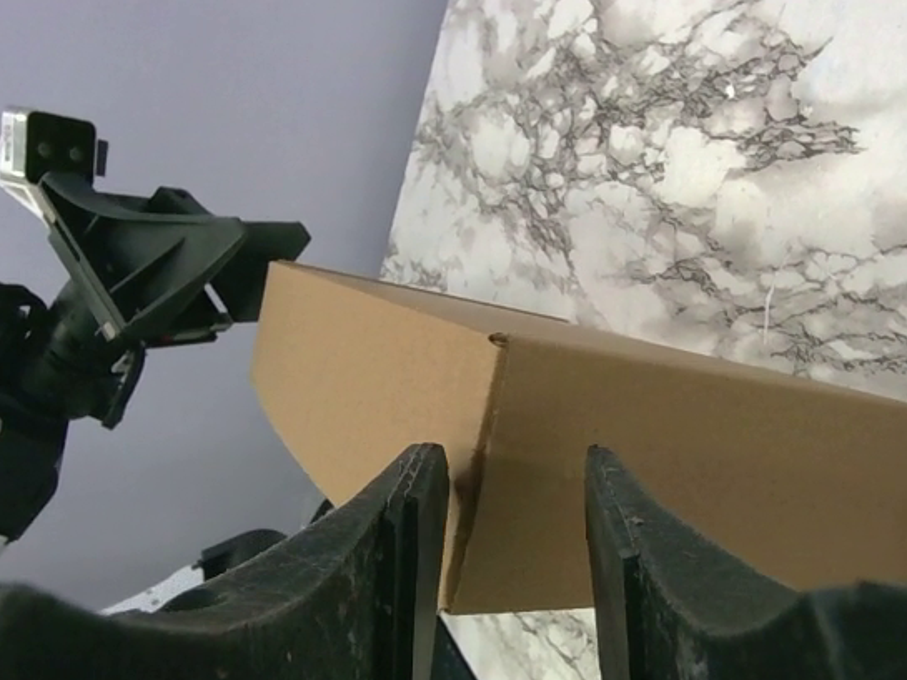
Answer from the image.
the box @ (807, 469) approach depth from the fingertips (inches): 1
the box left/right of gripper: right
